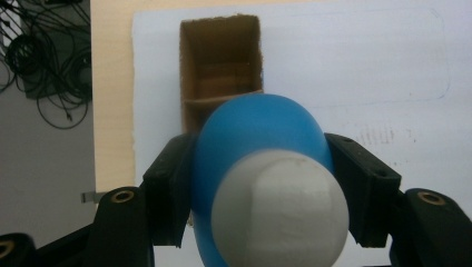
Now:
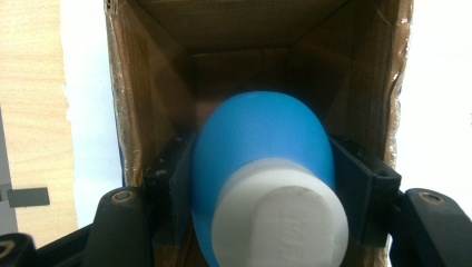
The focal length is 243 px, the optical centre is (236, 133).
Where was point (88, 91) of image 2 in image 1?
[143, 133]
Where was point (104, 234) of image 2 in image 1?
on the gripper
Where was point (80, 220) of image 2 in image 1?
hidden
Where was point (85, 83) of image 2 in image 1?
[142, 129]
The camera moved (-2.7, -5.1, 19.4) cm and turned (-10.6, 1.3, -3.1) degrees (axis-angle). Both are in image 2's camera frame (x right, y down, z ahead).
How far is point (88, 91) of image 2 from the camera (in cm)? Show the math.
Same point in image 1: (143, 133)
Lens distortion: small
With the camera's turn undone = (143, 133) rotated by (10.6, -1.3, 3.1) degrees = (136, 82)
Parallax in x = 136 - 88 = 48 px
Pixels from centre = 136 - 236 = -100 px
Depth = (focal length · move right - pixels from centre · move ahead) / parallax = (243 · (-2.7) - (-100) · 19.4) / 48 = (-656.1 - (-1940)) / 48 = 1283.9 / 48 = 26.7 cm
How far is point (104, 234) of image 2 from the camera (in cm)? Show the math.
Same point in image 1: it moves with the camera, so can't triangulate
Estimated depth ≈ 5.6 cm
